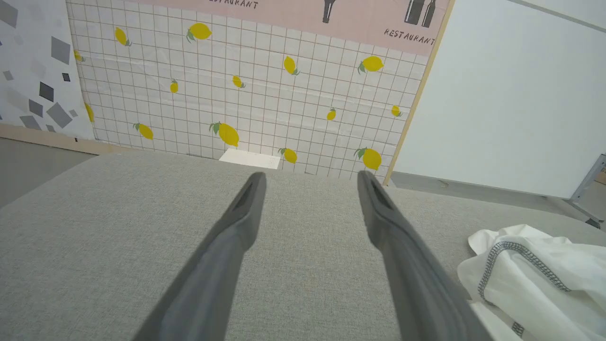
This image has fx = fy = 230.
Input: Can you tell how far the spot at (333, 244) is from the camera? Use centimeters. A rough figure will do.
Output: The spot at (333, 244) sits about 28 centimeters away.
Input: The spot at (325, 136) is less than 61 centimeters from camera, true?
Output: No
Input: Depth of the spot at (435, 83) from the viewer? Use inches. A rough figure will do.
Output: The depth is 39 inches.
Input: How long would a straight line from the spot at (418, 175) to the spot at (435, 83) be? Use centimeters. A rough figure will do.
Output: Best guess: 47 centimeters.
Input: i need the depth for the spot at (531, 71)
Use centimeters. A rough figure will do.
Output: 96 centimeters or so.
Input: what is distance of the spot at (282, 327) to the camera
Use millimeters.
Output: I'd estimate 194 millimeters.
